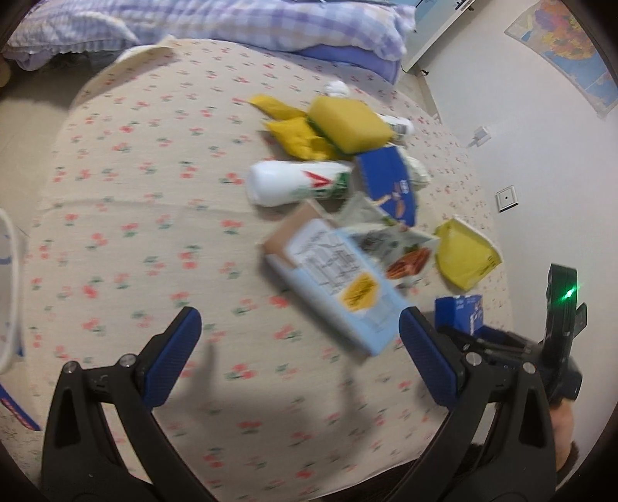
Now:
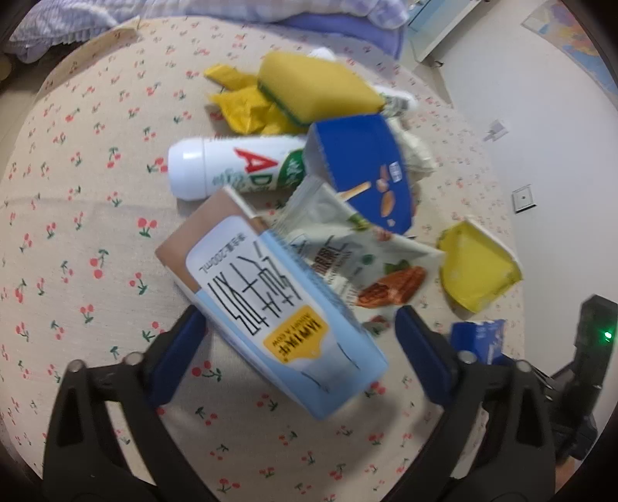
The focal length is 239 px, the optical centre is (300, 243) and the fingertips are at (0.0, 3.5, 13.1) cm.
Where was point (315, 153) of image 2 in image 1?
[357, 175]
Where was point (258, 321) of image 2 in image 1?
[335, 285]
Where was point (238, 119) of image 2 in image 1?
[297, 148]
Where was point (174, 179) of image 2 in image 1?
[262, 191]
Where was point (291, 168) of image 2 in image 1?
[339, 185]
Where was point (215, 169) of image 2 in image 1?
[291, 184]
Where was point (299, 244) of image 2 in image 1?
[348, 237]
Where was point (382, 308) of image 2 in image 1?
[402, 278]
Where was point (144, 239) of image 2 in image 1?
[232, 236]
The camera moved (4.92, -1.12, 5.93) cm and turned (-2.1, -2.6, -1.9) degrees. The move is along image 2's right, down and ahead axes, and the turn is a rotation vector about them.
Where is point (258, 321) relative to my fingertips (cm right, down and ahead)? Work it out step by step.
Match in image 1: (335, 285)
Lens distortion: small
With the camera's turn undone = (335, 285) rotated by (2.1, 2.6, 1.9) degrees = (345, 278)
Shift in x = 345 - 258 = 87 px
Pixels from centre = 345 - 300 = 45 px
Depth = (focal length * move right - pixels from centre * move ahead) / shift = (239 * 4.92 - 45 * 5.93) / 87 = (1175.88 - 266.85) / 87 = 909.03 / 87 = 10.4 cm
Right of the camera ~ -1.9 cm
Down from the camera ~ 3.6 cm
From the fingertips = (right, down, depth) - fingertips = (-1.9, 3.6, 10.4) - (0.0, 3.5, 13.1) = (-1.9, 0.1, -2.7) cm
Would closing now pinch that exact spot? yes
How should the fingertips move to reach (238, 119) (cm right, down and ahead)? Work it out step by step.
Match in image 1: (297, 148)
Lens distortion: too large to triangulate
Estimated depth ~ 13.1 cm
Right of the camera ~ -3.9 cm
Down from the camera ~ -7.7 cm
From the fingertips = (right, down, depth) - fingertips = (-3.9, -7.7, 13.1) - (0.0, 3.5, 13.1) = (-3.9, -11.2, 0.0) cm
Would closing now pinch that exact spot? no
